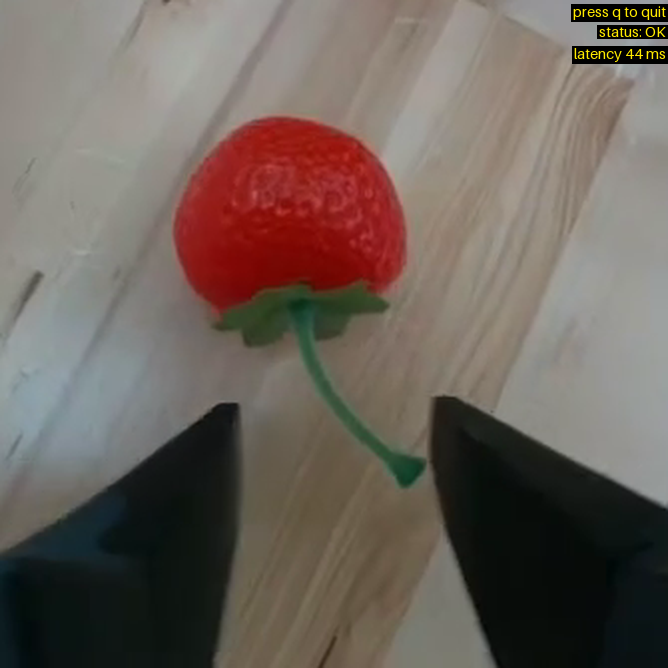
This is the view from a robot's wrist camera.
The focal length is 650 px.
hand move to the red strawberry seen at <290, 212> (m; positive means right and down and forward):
-0.01, -0.04, 0.01
